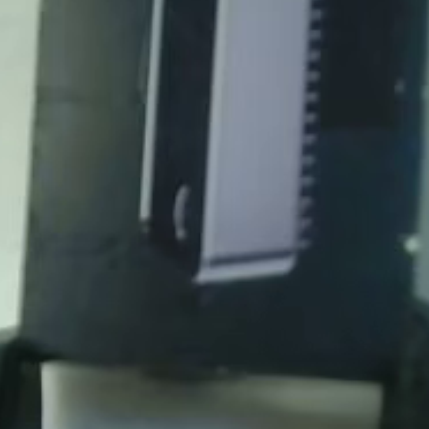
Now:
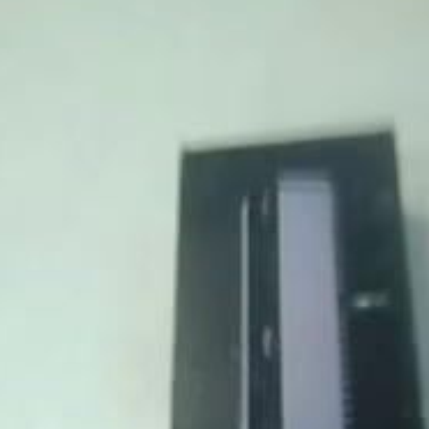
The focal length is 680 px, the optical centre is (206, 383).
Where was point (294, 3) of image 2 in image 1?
out of view
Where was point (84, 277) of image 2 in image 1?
out of view
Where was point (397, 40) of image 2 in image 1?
out of view
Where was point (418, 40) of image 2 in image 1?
out of view
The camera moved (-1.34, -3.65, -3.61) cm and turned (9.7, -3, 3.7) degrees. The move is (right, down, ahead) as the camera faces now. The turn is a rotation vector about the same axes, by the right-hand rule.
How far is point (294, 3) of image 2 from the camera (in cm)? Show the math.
Same point in image 1: out of view, so can't triangulate
Estimated depth ≈ 23.6 cm
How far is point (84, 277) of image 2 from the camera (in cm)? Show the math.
Same point in image 1: out of view, so can't triangulate
Estimated depth ≈ 20.6 cm
